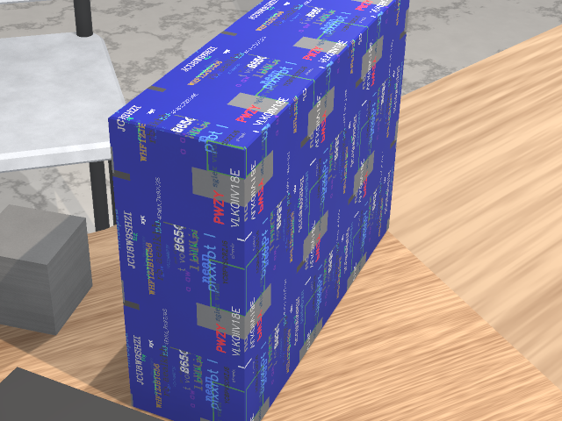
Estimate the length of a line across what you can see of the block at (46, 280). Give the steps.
Actual size ≈ 6.7 cm
Opposite edges: (46, 210), (46, 332)
Apparent size = 332 - 210 = 122 px
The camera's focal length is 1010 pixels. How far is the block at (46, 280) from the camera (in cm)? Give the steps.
Depth = focal length × actual size / apparent size = 1010 × 6.7 / 122 = 55.5 cm
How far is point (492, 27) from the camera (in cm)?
300.8
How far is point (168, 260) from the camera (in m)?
0.434
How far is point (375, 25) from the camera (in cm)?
50.5
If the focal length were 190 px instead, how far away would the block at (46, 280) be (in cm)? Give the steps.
Depth = focal length × actual size / apparent size = 190 × 6.7 / 122 = 10.4 cm
